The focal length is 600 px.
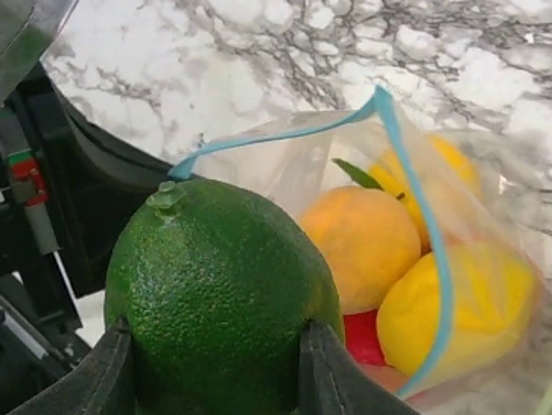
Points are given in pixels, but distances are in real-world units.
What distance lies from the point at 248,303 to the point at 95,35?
0.587 meters

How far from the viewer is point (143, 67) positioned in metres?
0.604

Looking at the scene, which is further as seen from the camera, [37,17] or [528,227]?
[528,227]

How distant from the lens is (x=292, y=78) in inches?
20.73

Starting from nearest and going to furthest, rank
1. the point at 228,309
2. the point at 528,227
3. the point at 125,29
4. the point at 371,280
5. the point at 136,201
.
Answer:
the point at 228,309 → the point at 136,201 → the point at 371,280 → the point at 528,227 → the point at 125,29

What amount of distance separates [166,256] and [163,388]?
1.17 inches

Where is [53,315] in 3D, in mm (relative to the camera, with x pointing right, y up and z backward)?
(-92, -45, -241)

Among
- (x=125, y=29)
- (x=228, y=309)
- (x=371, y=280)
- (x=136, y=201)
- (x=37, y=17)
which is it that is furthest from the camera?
(x=125, y=29)

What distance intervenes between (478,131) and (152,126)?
11.73 inches

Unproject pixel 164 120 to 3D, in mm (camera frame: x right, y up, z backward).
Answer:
(-106, 82, -574)

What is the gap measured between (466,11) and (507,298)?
268 mm

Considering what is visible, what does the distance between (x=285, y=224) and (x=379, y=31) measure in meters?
0.394

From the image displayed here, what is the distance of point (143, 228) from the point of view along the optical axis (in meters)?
0.137

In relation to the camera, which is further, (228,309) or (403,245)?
(403,245)

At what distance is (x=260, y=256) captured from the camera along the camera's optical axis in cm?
13.6

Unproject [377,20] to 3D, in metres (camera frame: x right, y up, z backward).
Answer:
(0.084, 0.153, -0.508)

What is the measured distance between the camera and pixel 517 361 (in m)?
0.388

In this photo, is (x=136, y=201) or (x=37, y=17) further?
(x=136, y=201)

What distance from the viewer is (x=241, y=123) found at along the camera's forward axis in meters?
0.537

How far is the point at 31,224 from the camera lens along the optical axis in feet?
0.690

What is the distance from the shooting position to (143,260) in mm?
133

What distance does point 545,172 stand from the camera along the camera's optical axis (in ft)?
1.372

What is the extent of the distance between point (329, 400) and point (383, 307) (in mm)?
233
